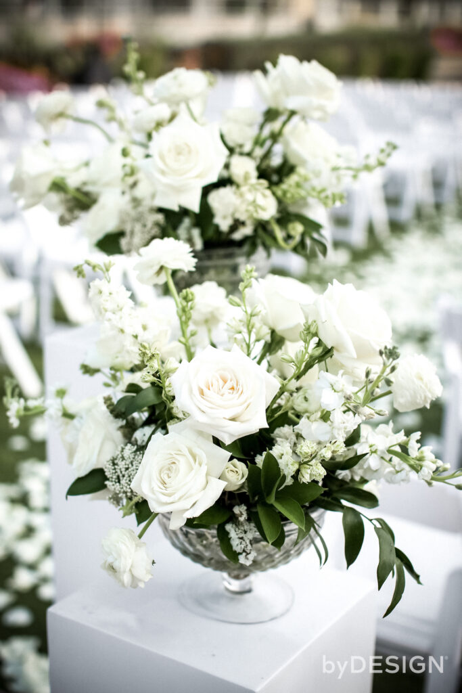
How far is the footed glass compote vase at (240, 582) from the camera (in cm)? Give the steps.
Edge pixels: (164, 535), (309, 535)
Physical size: about 18.9 cm
Apparent size = 309 - 164 = 145 px
Focal length: about 790 px
Distance from the camera = focal length * physical size / apparent size = 790 * 18.9 / 145 = 103.0 cm
